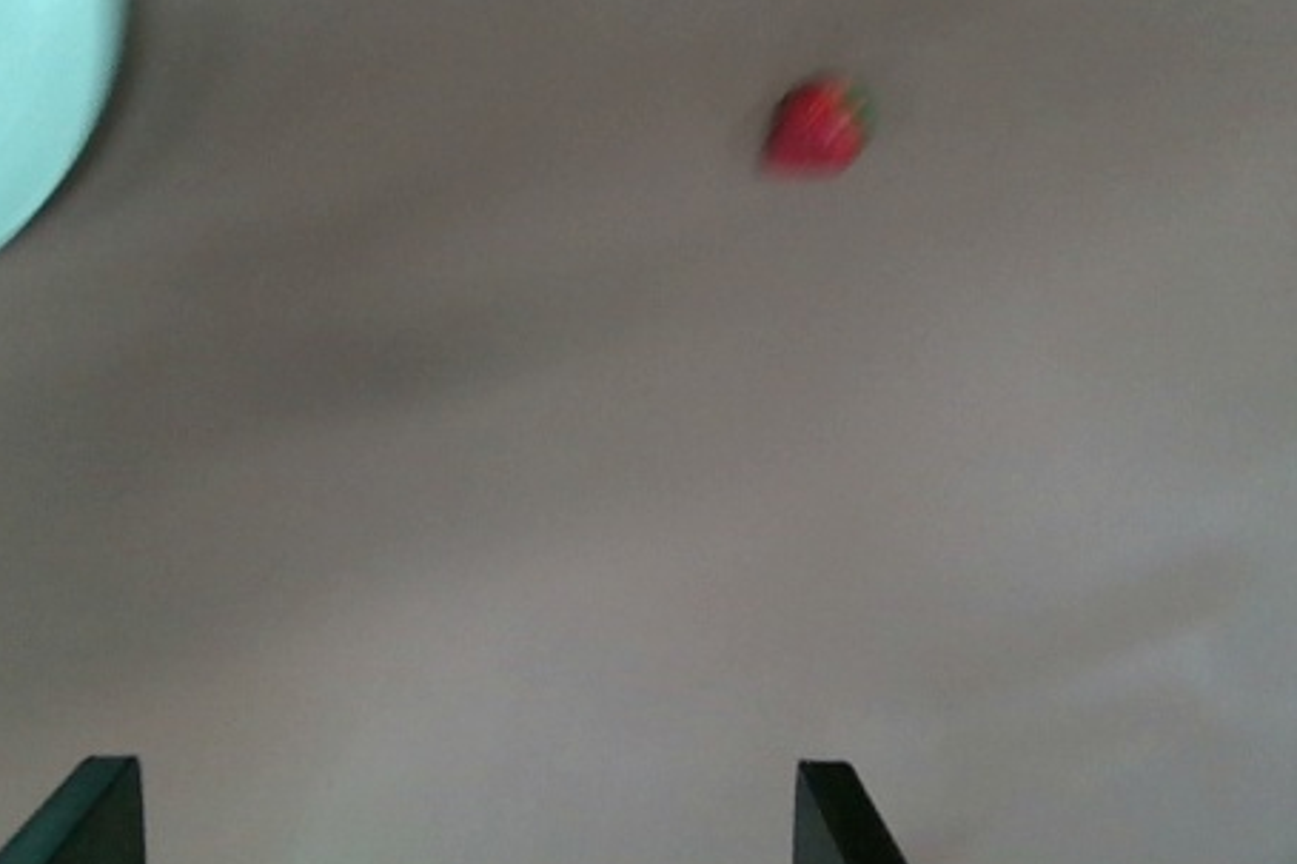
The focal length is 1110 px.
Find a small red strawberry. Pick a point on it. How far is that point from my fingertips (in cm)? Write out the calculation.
Where the fingertips would meet: at (472, 783), depth ~ 16.4 cm
Small red strawberry: at (822, 118), depth ~ 38.0 cm
Ahead = object depth - fingertip depth = 38.0 - 16.4 = 21.6 cm
Right of the fingertips ~ 10.7 cm
Down from the fingertips ~ -14.7 cm
Distance = sqrt(ahead**2 + right**2 + down**2) = sqrt(21.6**2 + 10.7**2 + (-14.7)**2) = 28.2 cm
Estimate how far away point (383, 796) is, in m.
0.49
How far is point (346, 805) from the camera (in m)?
0.49
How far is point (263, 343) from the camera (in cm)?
38.2
